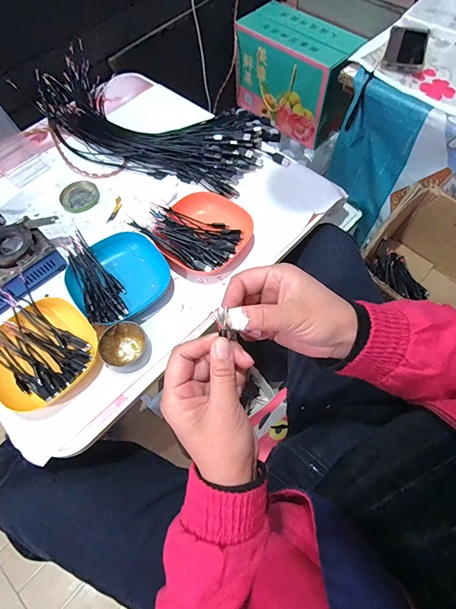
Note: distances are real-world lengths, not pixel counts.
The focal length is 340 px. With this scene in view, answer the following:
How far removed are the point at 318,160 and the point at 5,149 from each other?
847 millimetres

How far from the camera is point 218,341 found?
11.00 inches

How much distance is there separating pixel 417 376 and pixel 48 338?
45.5 centimetres

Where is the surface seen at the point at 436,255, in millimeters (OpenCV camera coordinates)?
(499, -118, 817)

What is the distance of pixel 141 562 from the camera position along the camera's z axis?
419 millimetres

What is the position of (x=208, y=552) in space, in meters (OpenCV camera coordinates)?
(-0.015, 0.187, 0.258)

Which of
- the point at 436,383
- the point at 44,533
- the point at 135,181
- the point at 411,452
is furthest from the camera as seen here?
the point at 135,181

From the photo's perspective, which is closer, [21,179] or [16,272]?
[16,272]

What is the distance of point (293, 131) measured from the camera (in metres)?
1.035

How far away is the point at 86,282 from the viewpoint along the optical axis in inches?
19.38

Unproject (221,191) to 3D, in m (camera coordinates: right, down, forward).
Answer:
(-0.012, -0.195, 0.588)

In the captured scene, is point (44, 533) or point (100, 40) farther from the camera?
point (100, 40)

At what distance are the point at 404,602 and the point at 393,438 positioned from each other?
12.9cm

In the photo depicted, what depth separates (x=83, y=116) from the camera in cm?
67.9

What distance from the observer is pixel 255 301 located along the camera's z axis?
31.3cm

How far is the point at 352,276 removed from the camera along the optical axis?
54.8 cm

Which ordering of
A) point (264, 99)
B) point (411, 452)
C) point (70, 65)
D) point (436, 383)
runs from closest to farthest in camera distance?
point (411, 452), point (436, 383), point (70, 65), point (264, 99)

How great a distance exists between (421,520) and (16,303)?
50.8 centimetres

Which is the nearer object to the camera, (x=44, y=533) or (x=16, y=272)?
(x=44, y=533)

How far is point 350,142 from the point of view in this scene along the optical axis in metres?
0.812

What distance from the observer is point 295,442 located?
0.416 metres

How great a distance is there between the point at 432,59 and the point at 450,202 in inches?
12.10
